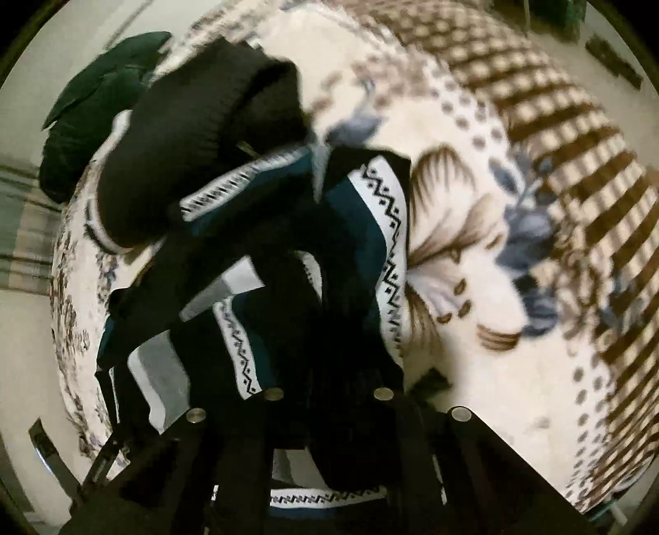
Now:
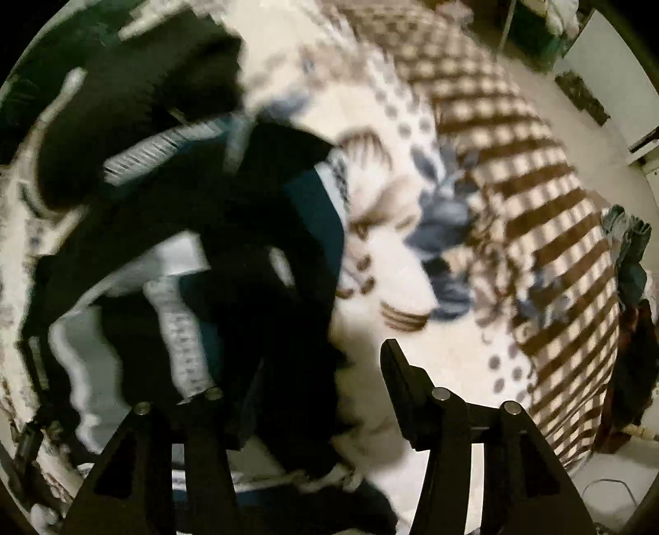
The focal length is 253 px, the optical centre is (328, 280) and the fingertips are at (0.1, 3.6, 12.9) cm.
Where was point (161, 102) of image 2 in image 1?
[226, 137]
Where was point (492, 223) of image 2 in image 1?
[573, 231]
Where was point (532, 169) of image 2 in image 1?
[599, 165]
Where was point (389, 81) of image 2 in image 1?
[451, 89]
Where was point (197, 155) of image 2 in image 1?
[275, 185]
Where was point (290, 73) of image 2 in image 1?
[352, 93]
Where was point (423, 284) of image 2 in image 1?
[515, 303]
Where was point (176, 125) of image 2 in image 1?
[250, 160]
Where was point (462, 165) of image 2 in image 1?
[538, 173]
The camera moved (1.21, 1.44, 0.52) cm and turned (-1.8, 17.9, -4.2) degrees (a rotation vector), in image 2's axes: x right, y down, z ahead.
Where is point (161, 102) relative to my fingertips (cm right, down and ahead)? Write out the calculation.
In image 1: (226, 137)
Lens distortion: too large to triangulate
Depth by eye ≈ 13.6 cm
Right of the camera ≈ -14.0 cm
Down from the camera ≈ -14.9 cm
Offset = (right, down, depth) − fingertips = (-14.0, -14.9, 13.6) − (0.1, 3.6, 12.9) = (-14.1, -18.5, 0.7) cm
Would the fingertips close on that exact spot? no
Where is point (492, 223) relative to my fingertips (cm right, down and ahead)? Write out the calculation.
In image 1: (573, 231)
Lens distortion: too large to triangulate
Depth by eye ≈ 15.6 cm
Right of the camera ≈ 12.2 cm
Down from the camera ≈ -4.2 cm
Offset = (right, down, depth) − fingertips = (12.2, -4.2, 15.6) − (0.1, 3.6, 12.9) = (12.1, -7.8, 2.7) cm
Would the fingertips close on that exact spot? no
